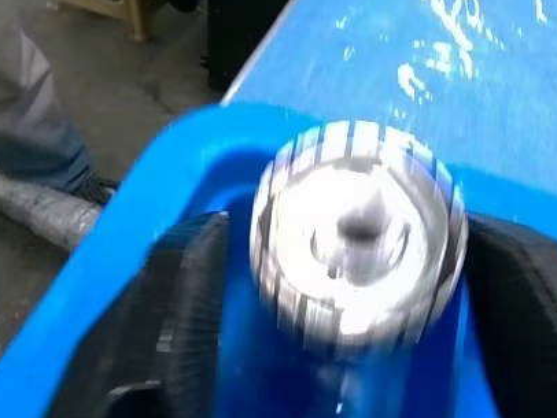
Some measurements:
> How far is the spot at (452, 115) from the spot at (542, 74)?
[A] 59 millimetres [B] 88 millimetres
A
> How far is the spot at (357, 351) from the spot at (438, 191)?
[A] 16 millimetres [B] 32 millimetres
B
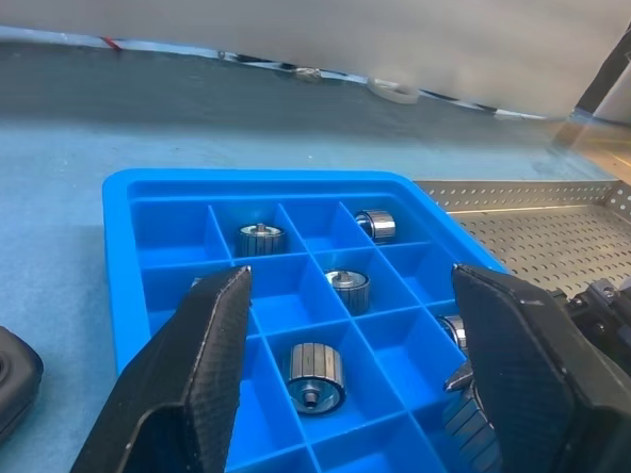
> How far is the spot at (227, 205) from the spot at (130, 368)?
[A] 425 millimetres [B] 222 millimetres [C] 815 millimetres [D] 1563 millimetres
B
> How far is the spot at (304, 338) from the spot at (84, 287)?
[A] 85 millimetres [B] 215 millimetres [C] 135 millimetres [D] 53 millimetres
C
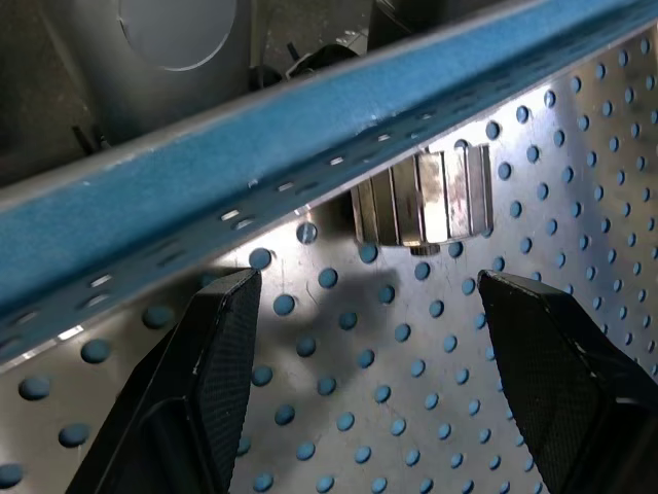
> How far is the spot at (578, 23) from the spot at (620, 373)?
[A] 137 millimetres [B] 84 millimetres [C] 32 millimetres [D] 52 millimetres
A
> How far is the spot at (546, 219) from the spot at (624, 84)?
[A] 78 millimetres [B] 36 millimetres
A
